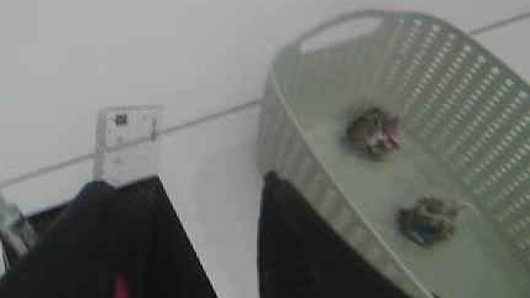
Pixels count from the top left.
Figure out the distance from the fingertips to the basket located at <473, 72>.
33.9 cm
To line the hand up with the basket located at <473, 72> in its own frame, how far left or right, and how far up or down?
right: 18.9 cm, down: 7.7 cm
